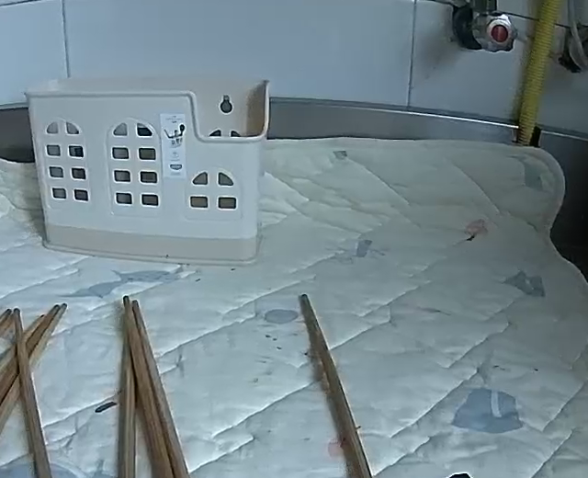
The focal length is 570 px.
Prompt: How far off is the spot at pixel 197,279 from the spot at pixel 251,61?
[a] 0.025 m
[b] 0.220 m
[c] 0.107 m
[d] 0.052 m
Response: [b]

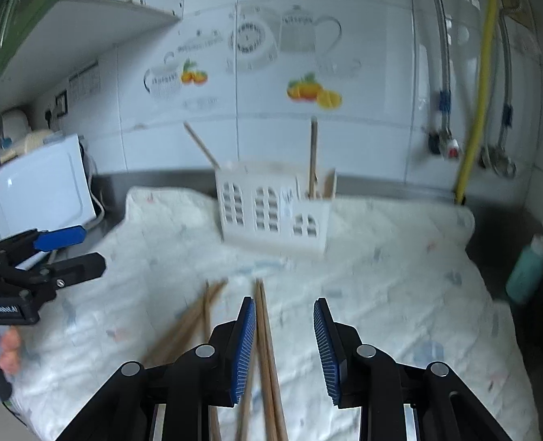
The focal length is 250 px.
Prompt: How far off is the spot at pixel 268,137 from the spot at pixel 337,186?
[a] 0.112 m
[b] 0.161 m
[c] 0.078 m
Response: [b]

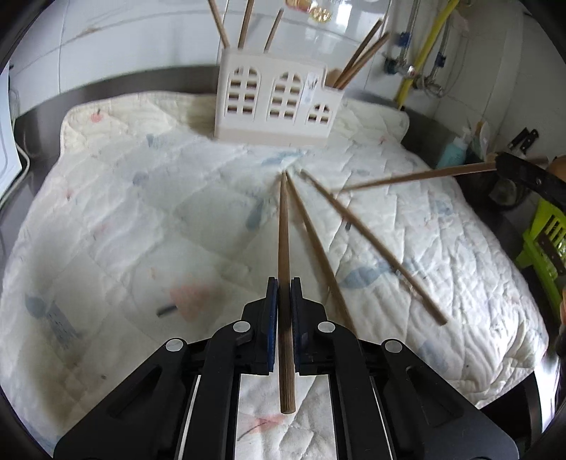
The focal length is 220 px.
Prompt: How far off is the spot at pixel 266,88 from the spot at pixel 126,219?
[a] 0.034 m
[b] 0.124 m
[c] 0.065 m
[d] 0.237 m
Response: [d]

